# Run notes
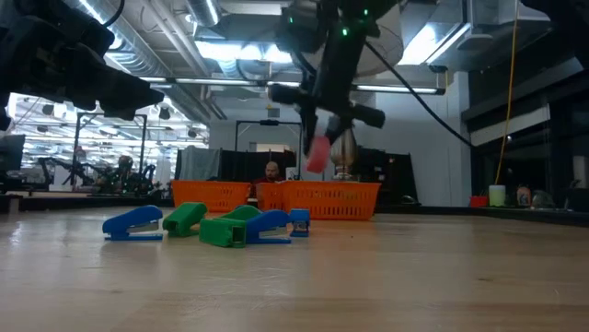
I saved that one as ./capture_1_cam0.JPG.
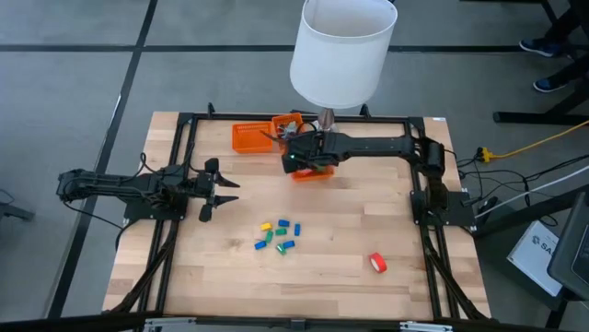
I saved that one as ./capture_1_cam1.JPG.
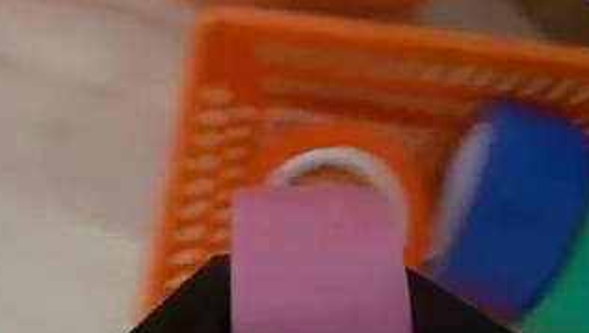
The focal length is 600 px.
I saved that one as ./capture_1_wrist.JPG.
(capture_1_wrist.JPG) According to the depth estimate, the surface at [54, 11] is 23.1cm from the camera.
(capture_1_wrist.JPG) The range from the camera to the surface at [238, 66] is 18.4cm.
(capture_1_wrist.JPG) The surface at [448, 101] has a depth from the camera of 19.1cm.
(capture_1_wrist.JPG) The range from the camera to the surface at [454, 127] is 21.0cm.
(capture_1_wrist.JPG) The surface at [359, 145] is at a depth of 18.7cm.
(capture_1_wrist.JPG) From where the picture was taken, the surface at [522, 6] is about 21.6cm away.
